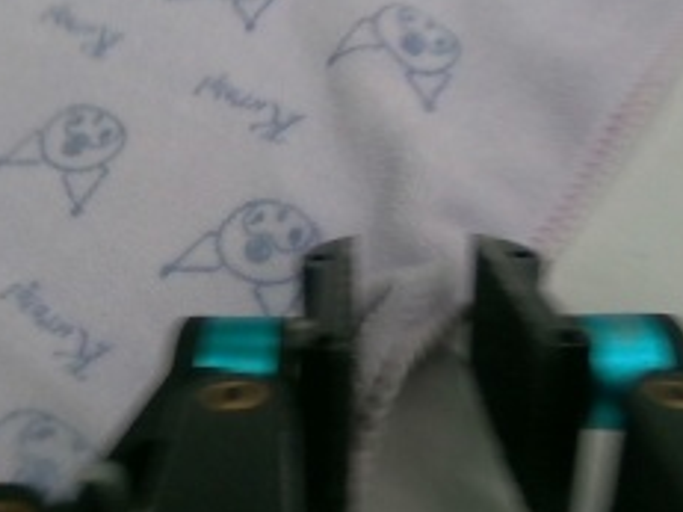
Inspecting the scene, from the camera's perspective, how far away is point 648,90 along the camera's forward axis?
0.128 m

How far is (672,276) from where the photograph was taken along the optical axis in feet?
0.371

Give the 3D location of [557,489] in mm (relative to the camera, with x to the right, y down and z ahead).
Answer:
(24, 26, 72)

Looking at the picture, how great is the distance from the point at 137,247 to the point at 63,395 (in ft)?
0.098

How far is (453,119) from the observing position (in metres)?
0.118

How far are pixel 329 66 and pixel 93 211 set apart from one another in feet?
0.186

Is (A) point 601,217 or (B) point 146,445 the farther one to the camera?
(A) point 601,217

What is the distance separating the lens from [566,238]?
99mm

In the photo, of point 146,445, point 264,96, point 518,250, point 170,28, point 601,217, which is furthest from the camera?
point 170,28

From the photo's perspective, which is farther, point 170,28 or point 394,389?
point 170,28

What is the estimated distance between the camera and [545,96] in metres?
0.118

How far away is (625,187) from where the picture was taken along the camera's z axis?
120mm

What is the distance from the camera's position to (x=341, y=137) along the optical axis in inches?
4.83

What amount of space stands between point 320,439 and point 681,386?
0.133ft

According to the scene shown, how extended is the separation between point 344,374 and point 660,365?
0.035 m

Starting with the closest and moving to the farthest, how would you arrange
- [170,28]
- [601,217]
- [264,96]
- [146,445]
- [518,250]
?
[146,445]
[518,250]
[601,217]
[264,96]
[170,28]

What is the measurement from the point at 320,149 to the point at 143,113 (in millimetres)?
44

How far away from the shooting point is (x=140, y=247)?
117mm

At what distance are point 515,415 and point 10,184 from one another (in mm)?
112

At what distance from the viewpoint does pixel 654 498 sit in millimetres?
59

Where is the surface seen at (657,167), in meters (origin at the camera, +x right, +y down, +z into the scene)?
(0.062, -0.017, 0.125)

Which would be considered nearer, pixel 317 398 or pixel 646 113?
pixel 317 398

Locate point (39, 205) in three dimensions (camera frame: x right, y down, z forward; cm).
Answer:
(-6.0, -1.0, 12.8)
